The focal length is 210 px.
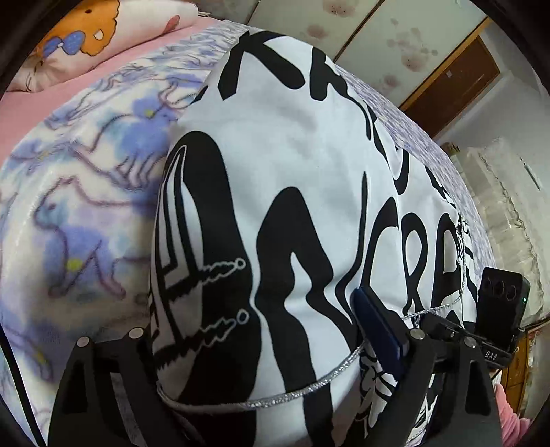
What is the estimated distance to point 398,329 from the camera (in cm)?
6.9

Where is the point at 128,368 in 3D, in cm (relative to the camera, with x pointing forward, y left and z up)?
(4.6, 4.7, -4.4)

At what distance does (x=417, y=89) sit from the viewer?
1197 millimetres

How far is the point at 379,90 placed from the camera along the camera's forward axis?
131.8cm

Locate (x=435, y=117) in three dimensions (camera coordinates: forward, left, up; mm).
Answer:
(1842, -2118, 1504)

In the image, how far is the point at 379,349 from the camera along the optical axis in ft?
0.236

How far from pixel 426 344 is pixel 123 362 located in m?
0.111

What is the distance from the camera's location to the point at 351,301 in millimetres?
99

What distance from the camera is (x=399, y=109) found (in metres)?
1.405

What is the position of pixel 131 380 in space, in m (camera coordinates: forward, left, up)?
(0.041, 0.043, -0.045)

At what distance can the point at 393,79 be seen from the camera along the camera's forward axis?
1.193 metres

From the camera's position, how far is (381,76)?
1.193 meters

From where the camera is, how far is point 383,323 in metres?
0.075
